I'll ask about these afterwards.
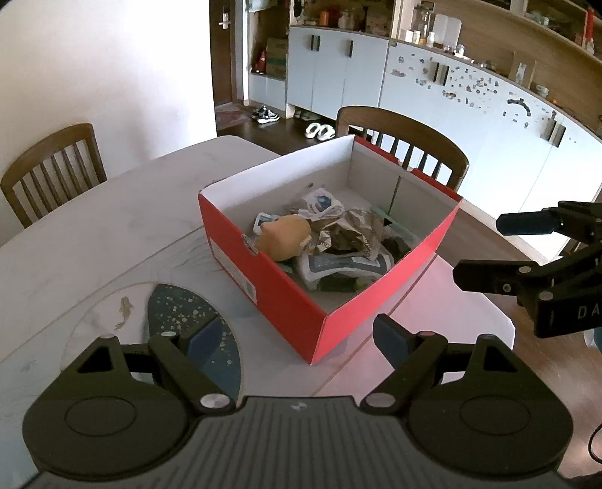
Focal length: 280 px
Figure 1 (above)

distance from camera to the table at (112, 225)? around 16.4 in
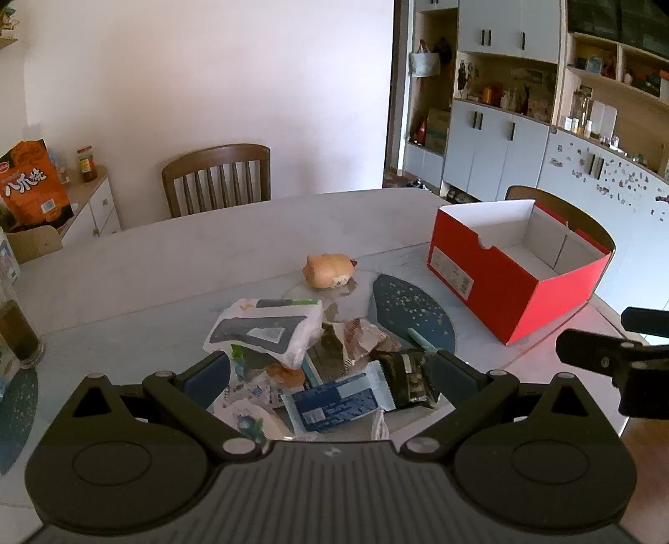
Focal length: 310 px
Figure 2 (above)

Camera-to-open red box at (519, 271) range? around 13.0 in
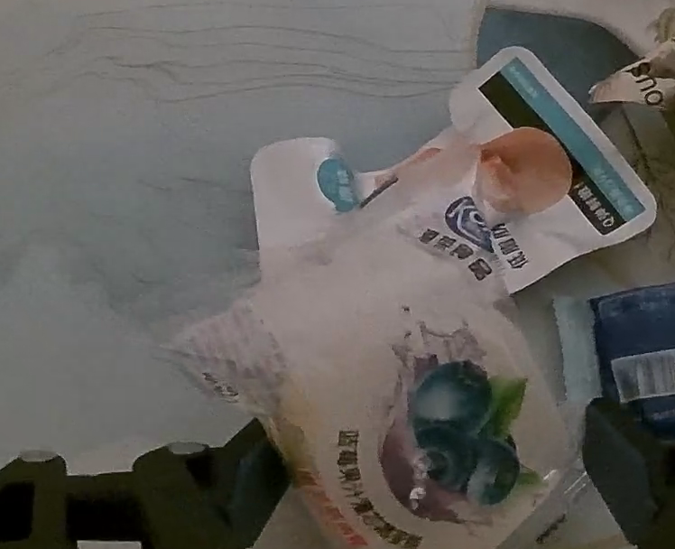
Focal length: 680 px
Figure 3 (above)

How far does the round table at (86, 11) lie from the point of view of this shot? around 10.8 in
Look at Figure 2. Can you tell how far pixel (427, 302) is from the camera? around 17.5 in
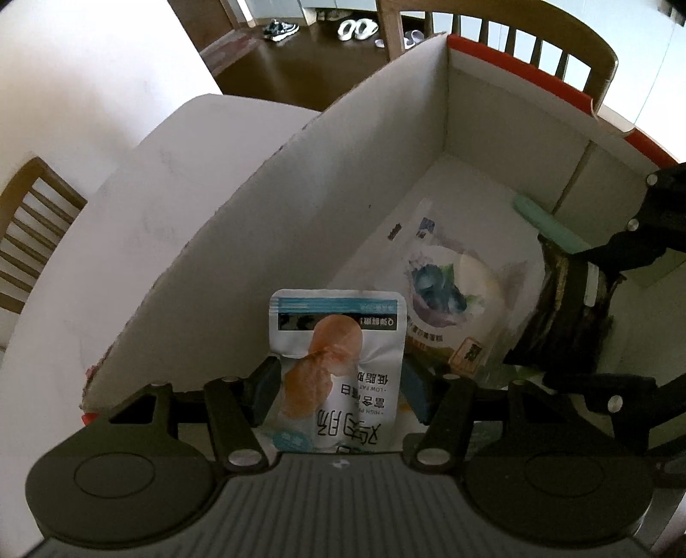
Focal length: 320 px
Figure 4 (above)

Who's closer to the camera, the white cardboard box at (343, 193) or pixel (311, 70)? the white cardboard box at (343, 193)
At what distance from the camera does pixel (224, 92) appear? around 65.4 in
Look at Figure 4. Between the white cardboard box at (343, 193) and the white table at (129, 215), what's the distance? around 10.6 in
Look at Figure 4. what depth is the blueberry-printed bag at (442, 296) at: around 5.9 in
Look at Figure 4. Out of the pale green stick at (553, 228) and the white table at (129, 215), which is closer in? the pale green stick
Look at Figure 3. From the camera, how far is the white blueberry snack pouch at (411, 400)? around 4.6 in
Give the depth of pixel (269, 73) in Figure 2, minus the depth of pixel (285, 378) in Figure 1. 30.5 in
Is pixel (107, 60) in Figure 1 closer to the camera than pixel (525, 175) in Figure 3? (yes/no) no
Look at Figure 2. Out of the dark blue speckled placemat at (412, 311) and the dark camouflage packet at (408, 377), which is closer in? the dark camouflage packet
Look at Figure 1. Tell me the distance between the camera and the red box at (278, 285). around 9.7 in
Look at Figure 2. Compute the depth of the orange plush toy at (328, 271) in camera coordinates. around 17.2 in
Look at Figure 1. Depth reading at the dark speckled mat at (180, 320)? around 12.3 in
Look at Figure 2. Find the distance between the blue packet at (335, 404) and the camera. around 11.0 in
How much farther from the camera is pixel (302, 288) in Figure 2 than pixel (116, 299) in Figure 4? 8.1 in
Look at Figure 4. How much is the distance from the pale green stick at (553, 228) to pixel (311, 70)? around 73.0 in
